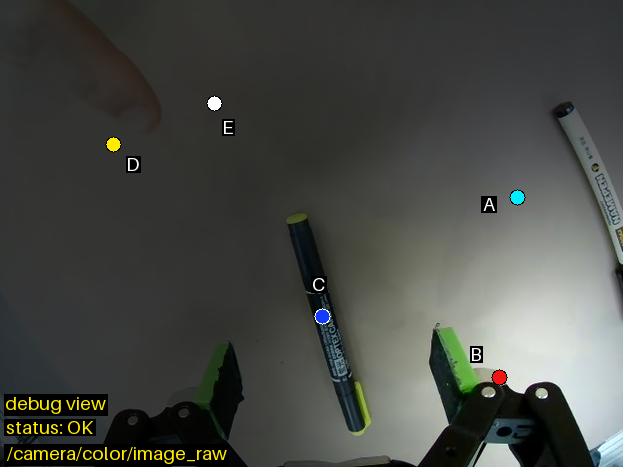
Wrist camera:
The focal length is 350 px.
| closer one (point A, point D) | point A |
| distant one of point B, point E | point E |
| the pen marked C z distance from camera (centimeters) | 15.9 |
